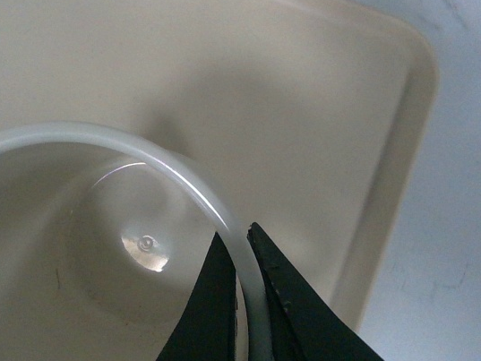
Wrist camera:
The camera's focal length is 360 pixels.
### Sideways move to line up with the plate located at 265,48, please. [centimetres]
3.2 right

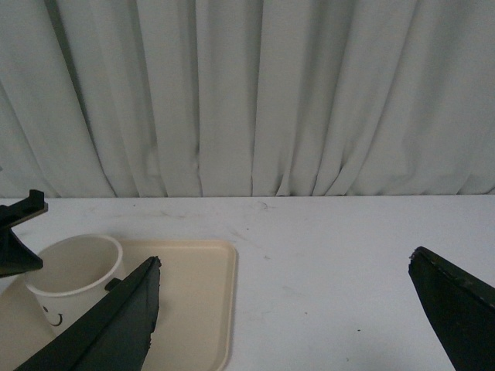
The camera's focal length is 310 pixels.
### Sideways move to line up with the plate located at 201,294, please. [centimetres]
7.2 left

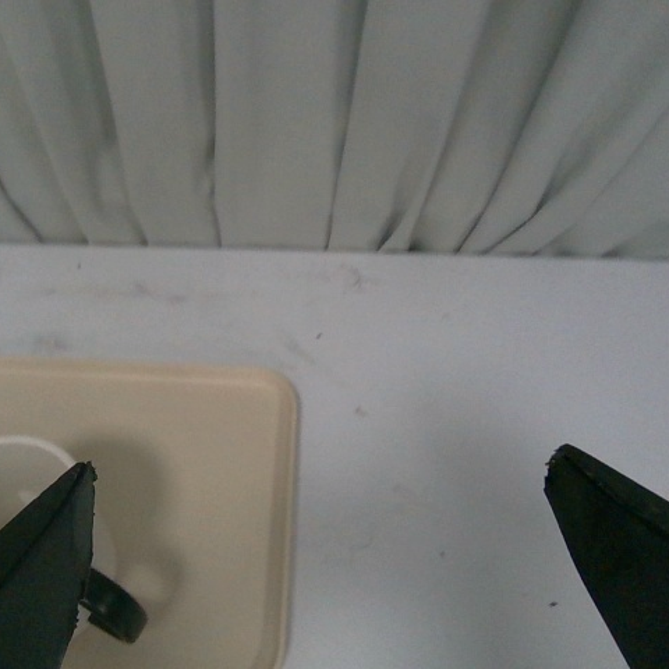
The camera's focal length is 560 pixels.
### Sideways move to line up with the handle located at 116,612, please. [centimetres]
7.3 left

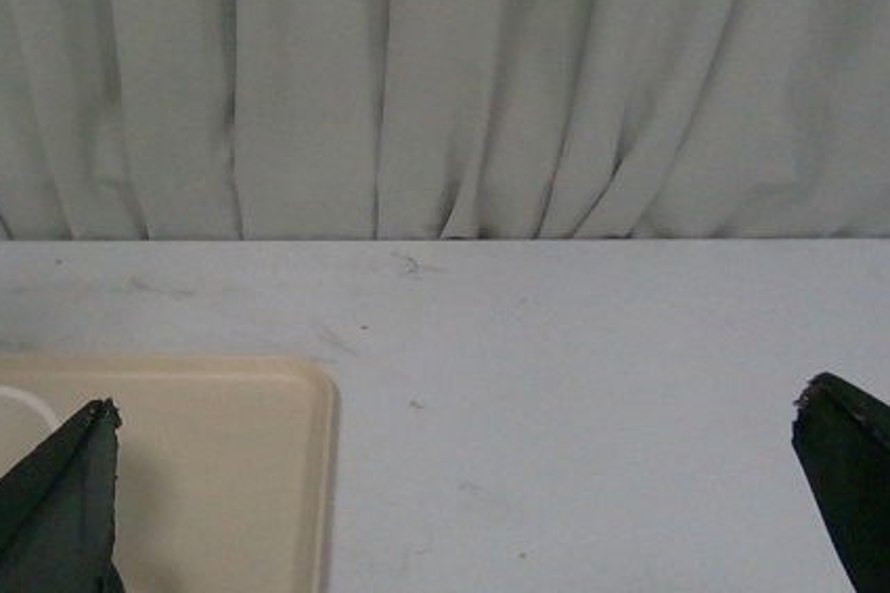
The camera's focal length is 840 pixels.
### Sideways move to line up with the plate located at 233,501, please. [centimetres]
7.1 left

